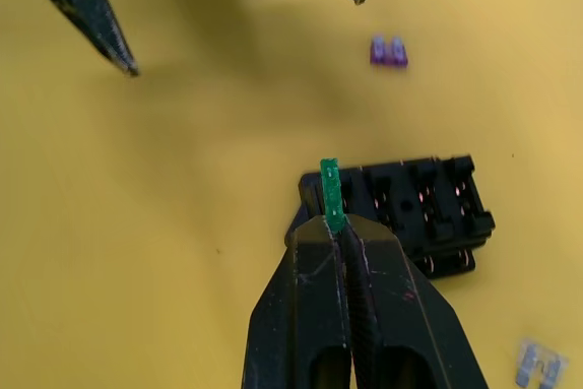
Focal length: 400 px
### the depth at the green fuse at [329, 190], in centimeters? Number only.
10.1

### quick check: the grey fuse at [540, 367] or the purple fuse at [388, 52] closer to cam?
grey fuse

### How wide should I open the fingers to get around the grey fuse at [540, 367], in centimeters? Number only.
1.7

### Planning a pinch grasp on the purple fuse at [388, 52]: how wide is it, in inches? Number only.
0.7

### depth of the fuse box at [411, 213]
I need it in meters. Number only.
0.143

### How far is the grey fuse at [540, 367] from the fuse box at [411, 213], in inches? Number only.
3.3

